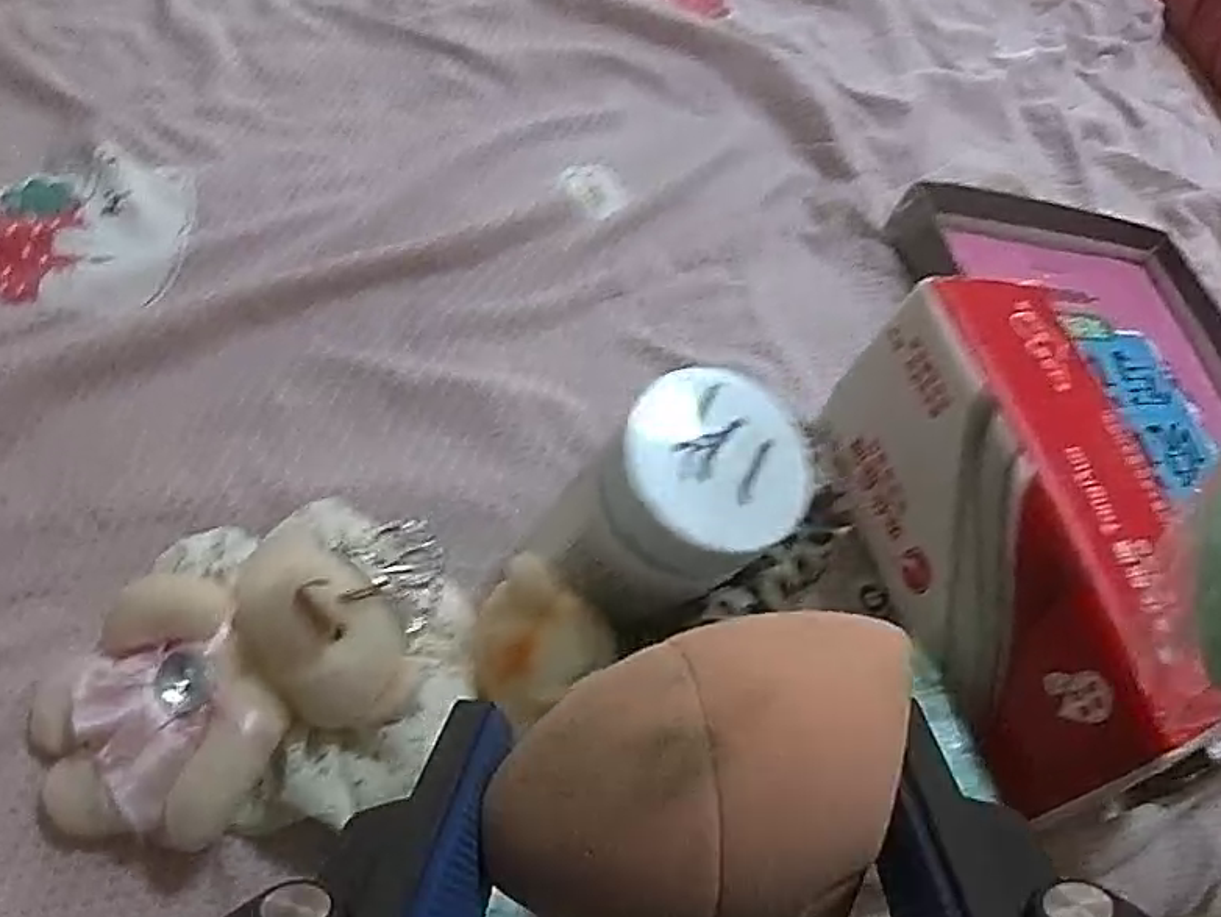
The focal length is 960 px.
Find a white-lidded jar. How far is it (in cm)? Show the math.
Location: (706, 472)
Edge pixels: (613, 439), (751, 559)
Size in the image = sqrt((751 - 613)^2 + (559 - 439)^2) = 183 px
Actual size ≈ 4.2 cm
Distance = focal length * actual size / size in the image = 960 * 4.2 / 183 = 22.0 cm
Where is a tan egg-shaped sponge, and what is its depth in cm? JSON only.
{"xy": [706, 791], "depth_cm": 9.1}
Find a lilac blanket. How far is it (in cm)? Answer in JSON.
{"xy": [142, 169], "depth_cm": 32.1}
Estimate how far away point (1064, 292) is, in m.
0.503
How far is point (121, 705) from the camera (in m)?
0.199
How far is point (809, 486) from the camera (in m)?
0.236
